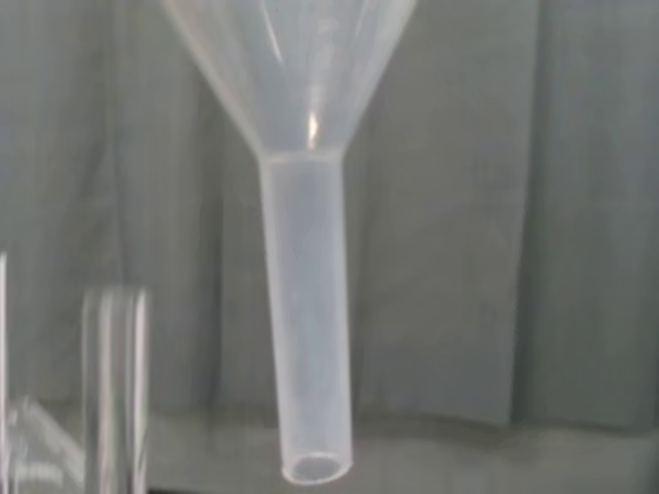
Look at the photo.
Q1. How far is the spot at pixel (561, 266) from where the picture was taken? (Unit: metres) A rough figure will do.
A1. Looking through the camera, the spot at pixel (561, 266) is about 0.93 m away.

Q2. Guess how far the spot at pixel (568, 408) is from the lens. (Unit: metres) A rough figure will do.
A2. Seen from the camera, the spot at pixel (568, 408) lies at a depth of 0.97 m.

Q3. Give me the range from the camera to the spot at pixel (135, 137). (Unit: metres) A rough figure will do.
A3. Along the camera's viewing axis, the spot at pixel (135, 137) is 1.03 m out.

